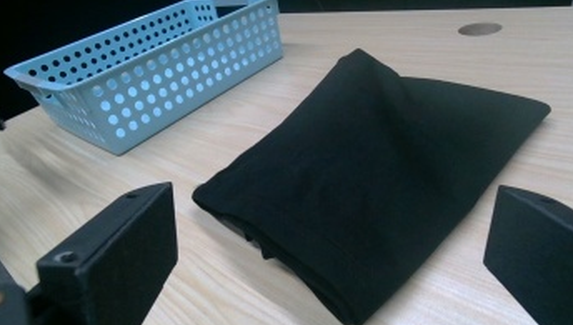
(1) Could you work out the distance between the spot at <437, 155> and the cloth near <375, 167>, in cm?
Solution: 4.2 centimetres
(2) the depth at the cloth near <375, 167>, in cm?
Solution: 24.2 centimetres
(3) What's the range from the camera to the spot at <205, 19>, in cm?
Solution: 60.4 centimetres
